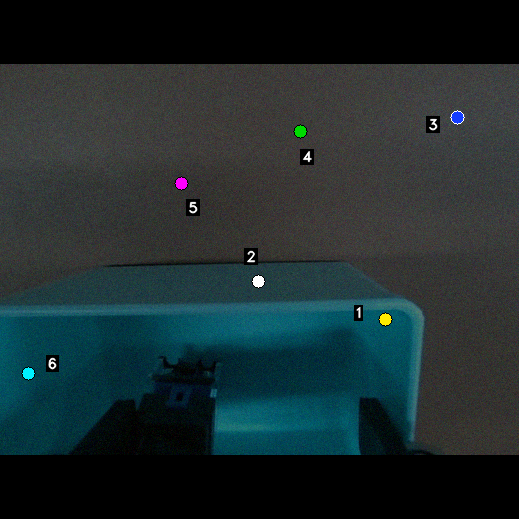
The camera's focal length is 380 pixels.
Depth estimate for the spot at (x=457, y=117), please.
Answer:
15.5 cm
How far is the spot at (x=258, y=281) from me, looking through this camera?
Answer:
13.9 cm
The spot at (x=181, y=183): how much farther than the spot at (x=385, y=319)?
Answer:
3.5 cm
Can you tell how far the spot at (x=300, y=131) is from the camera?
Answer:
16.1 cm
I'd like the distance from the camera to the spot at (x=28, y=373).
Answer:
14.8 cm
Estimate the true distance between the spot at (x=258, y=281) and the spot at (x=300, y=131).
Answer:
6.9 cm
